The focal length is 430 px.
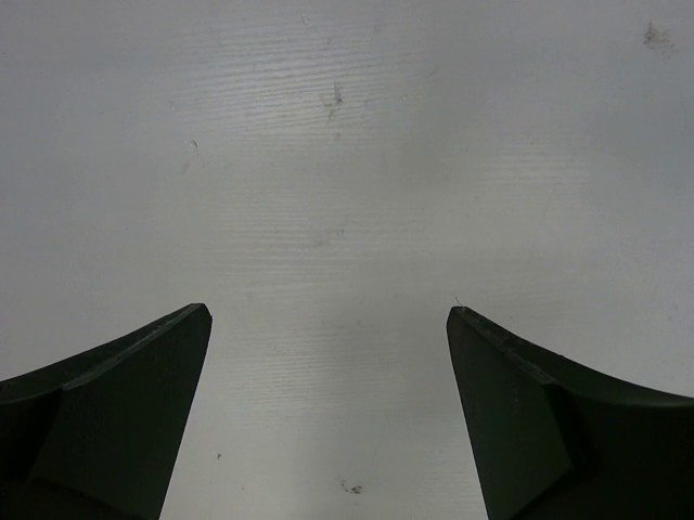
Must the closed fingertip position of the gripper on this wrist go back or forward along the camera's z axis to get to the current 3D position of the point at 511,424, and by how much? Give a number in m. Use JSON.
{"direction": "back", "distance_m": 0.055}

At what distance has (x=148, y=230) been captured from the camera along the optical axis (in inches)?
11.04

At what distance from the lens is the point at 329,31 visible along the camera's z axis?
0.25m

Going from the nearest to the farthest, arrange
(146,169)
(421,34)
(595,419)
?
(595,419) < (421,34) < (146,169)

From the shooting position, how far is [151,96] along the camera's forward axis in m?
0.26

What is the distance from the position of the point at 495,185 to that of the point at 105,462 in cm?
25.0

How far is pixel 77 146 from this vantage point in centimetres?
27.2

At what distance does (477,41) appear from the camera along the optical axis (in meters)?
0.25

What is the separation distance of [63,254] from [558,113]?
0.34 meters

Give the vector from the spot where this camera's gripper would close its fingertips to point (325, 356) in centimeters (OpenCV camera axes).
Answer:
(-0.6, 4.5, 14.4)

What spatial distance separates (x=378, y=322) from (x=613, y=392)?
21.6 centimetres

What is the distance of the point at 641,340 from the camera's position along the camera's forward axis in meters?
0.28

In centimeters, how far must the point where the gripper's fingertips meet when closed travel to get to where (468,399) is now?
5.4

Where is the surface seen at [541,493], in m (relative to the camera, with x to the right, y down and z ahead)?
(0.038, 0.044, 0.080)

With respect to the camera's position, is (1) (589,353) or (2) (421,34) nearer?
(2) (421,34)

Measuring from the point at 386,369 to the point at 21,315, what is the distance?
25.9 cm

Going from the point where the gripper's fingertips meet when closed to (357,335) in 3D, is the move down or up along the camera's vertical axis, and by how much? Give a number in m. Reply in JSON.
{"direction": "down", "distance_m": 0.030}

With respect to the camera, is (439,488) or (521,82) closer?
(521,82)

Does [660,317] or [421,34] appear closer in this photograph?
[421,34]

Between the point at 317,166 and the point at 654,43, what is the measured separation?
214 millimetres

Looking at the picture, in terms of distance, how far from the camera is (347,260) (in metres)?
0.28

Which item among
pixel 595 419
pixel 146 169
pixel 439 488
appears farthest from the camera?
pixel 439 488

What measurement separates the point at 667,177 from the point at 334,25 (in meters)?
0.23

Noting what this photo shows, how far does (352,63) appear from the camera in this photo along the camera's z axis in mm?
257

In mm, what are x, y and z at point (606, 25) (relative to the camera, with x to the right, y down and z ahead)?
(157, -143, 249)

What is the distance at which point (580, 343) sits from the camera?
28.6 centimetres

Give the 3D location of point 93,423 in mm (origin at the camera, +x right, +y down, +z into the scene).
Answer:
(-49, 31, 82)
